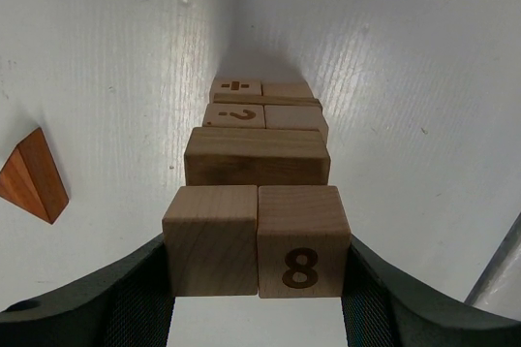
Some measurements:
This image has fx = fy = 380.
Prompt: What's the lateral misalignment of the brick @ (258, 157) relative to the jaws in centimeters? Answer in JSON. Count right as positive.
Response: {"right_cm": -0.1}

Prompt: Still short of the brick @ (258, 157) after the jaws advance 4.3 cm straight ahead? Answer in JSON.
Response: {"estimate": false}

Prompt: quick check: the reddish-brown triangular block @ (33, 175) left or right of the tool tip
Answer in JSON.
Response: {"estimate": "left"}

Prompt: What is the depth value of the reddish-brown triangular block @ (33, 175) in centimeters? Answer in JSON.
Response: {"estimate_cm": 23.7}

